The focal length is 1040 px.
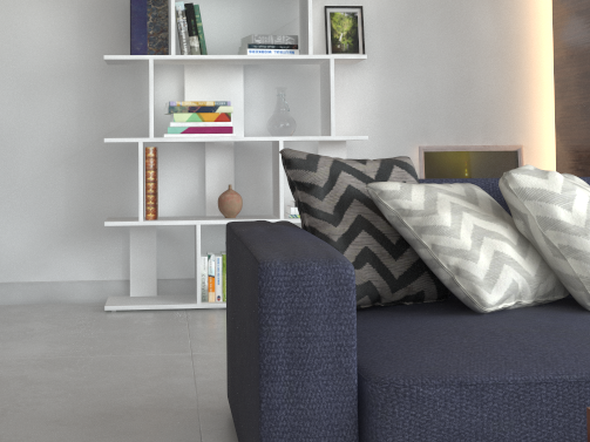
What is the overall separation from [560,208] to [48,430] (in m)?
1.35

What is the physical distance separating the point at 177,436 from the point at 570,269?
101 centimetres

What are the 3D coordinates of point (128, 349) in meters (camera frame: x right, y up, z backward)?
(-0.58, -0.44, -3.65)

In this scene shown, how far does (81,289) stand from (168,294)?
39 centimetres

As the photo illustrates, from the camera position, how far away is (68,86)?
4.68 meters

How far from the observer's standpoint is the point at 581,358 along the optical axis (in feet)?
6.34

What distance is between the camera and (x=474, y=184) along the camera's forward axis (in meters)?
2.77

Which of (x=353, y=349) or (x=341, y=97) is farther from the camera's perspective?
(x=341, y=97)

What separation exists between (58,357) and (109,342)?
11.1 inches

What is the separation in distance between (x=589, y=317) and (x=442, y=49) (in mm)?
2764

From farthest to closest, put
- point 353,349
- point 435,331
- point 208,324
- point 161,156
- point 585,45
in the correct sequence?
point 161,156 > point 585,45 > point 208,324 > point 435,331 > point 353,349

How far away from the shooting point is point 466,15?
16.0 ft

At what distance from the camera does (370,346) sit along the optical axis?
2057mm

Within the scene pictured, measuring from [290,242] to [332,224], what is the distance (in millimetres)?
416

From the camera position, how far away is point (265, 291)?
5.99ft

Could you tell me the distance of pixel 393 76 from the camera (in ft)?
16.0

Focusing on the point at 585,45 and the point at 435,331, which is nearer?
the point at 435,331

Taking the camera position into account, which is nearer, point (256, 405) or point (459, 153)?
point (256, 405)

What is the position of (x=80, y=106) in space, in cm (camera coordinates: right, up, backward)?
(-98, 52, -469)

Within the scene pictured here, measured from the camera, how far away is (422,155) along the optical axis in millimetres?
4888

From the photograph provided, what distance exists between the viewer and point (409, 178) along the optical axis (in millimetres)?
2654

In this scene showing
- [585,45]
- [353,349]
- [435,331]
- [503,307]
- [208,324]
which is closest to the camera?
[353,349]

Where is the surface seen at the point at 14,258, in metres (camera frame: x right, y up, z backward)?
(-1.27, -0.17, -4.70)
